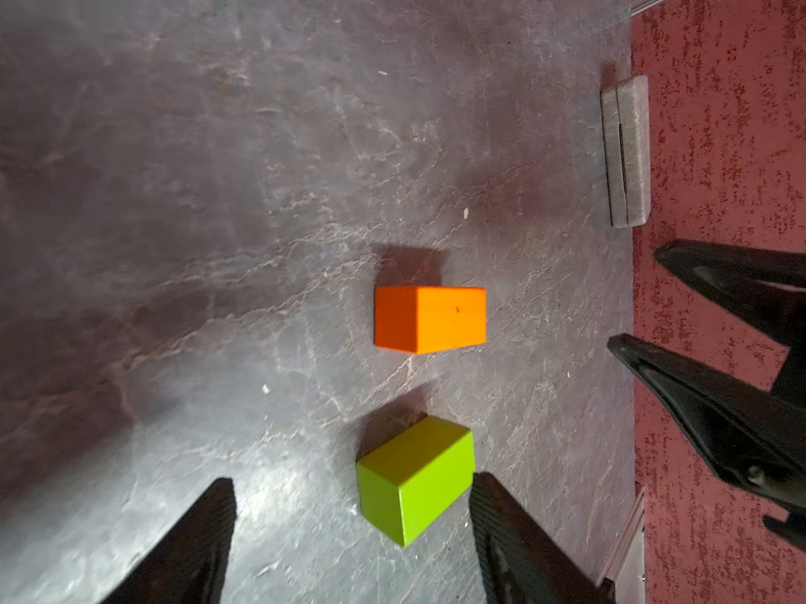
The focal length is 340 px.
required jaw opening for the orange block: 30 mm
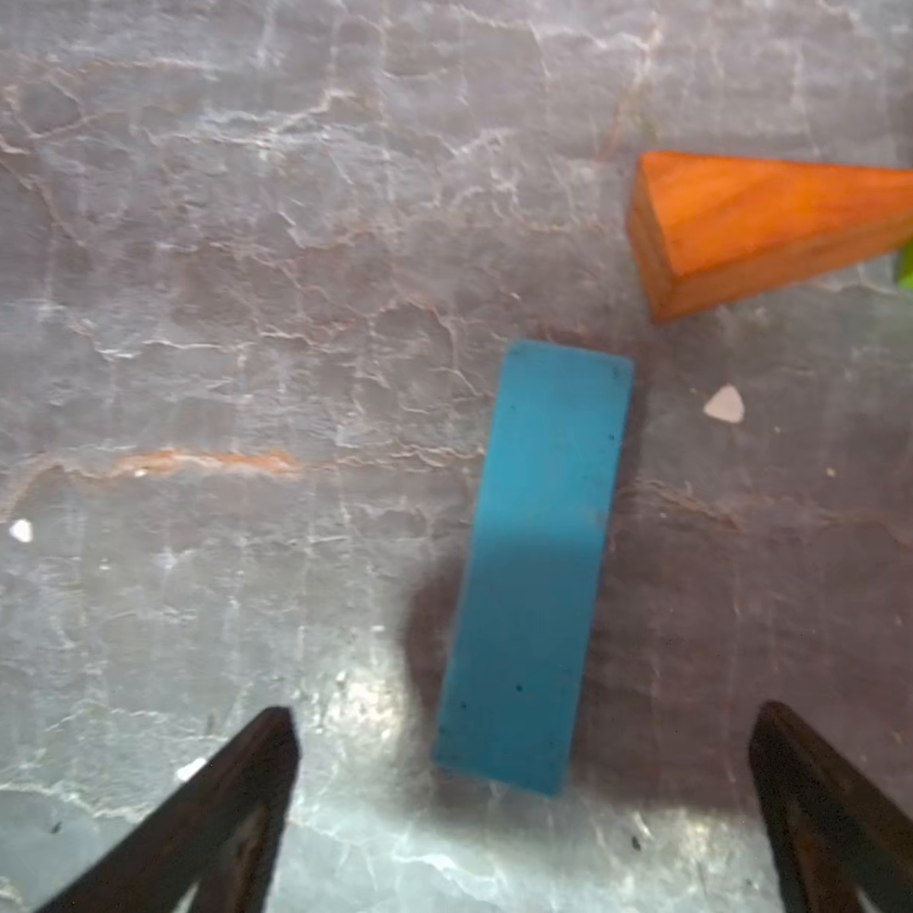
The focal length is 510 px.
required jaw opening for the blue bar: 29 mm
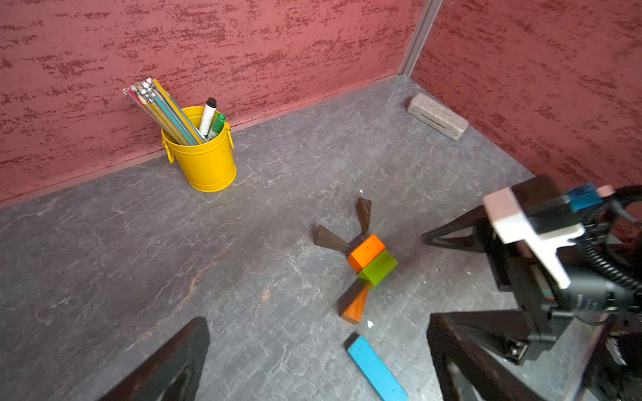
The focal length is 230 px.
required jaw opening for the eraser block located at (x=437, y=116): 69 mm
